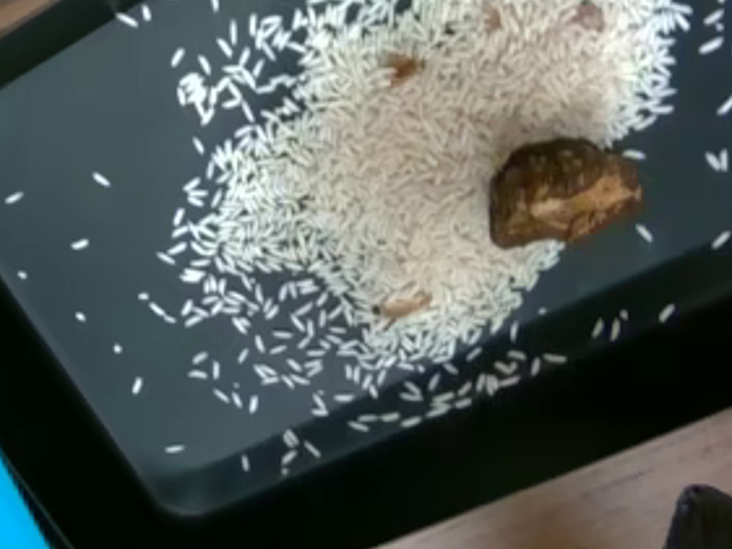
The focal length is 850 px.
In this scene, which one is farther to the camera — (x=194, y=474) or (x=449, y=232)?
(x=194, y=474)

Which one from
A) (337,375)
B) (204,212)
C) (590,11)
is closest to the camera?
(590,11)

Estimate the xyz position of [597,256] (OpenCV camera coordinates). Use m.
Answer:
(0.071, -0.006, 0.276)

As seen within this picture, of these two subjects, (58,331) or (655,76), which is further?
(58,331)

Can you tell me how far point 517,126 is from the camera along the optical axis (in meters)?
0.254

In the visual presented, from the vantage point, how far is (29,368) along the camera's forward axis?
11.03 inches

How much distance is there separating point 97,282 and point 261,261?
0.056 metres

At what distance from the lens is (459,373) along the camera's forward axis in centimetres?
29.0

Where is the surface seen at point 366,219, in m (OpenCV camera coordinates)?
(-0.001, -0.017, 0.266)

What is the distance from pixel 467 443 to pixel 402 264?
65 millimetres

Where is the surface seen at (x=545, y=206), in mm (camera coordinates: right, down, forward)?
(49, -19, 243)

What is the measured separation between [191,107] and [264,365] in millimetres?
91

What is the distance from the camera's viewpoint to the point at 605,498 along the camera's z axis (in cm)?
31.0

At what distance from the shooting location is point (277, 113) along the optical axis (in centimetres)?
25.5

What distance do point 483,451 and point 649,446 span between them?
60 mm

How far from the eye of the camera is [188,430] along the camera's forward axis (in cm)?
29.8

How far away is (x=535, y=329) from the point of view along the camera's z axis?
0.934 ft

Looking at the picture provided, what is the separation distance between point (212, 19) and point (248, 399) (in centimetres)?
12.9

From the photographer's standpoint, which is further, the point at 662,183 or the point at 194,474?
the point at 194,474

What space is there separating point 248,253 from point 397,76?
0.074 meters

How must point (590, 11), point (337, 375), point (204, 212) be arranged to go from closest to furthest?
point (590, 11)
point (204, 212)
point (337, 375)

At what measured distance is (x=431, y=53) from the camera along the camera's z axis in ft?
0.815

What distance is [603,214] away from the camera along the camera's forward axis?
254 mm
